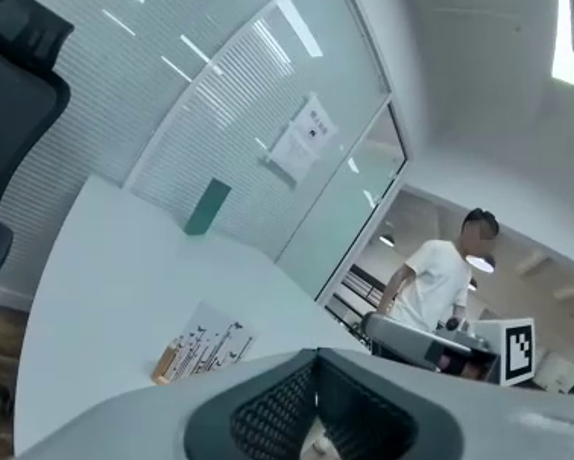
If I'm looking through this camera, how far away is pixel (460, 91) in metres? Answer in a sentence.
Answer: Its depth is about 2.13 m.
Tell me which of pixel (260, 251) and pixel (480, 120) is more distant from the lens. Tell me briefly.
Answer: Farther: pixel (480, 120)
Using depth, how far is pixel (149, 280) from pixel (460, 91) in metres? Tell me briefly.
Answer: Close to 3.48 m.
please estimate depth for pixel (261, 152)
Give it in metres. Answer in a sentence.
Answer: Its depth is about 1.28 m.
Please verify whether the lens is less than 0.4 m from pixel (125, 248).
Answer: no
